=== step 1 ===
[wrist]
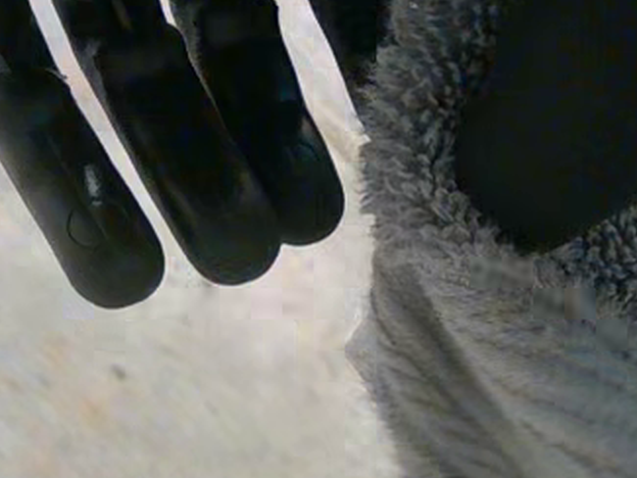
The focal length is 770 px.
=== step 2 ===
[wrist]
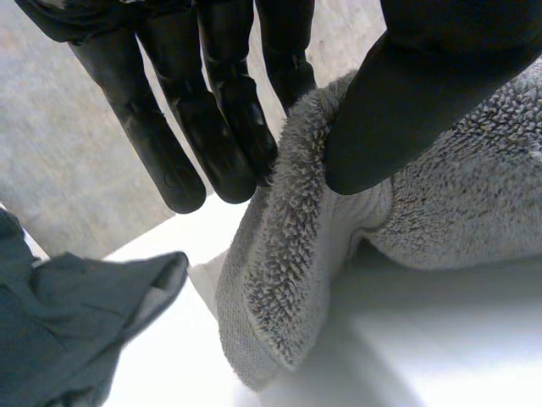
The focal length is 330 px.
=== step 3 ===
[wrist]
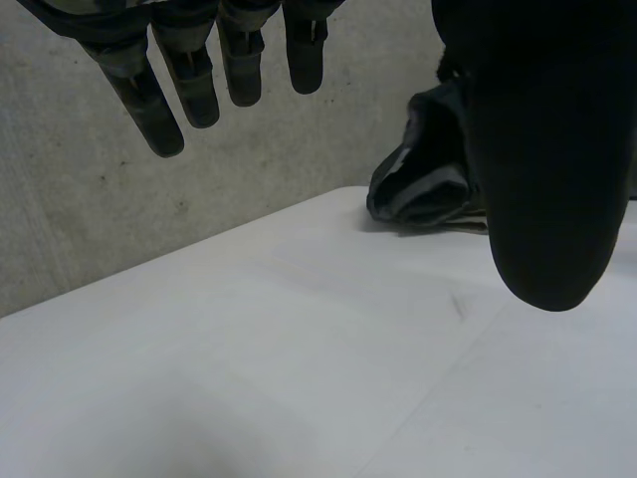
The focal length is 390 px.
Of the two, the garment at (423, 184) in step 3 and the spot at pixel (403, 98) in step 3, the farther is the spot at pixel (403, 98) in step 3.
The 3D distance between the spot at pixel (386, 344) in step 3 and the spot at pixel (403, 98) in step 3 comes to 0.957 meters.
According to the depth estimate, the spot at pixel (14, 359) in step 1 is 0.613 meters from the camera.
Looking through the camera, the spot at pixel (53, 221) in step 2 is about 0.645 meters away.
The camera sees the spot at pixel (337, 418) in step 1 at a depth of 0.556 meters.
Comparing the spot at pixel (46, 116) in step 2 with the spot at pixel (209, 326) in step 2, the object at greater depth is the spot at pixel (46, 116) in step 2.
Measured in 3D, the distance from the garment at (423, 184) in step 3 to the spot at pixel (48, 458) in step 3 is 0.518 meters.
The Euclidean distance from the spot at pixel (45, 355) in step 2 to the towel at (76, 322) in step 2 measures 0.036 meters.
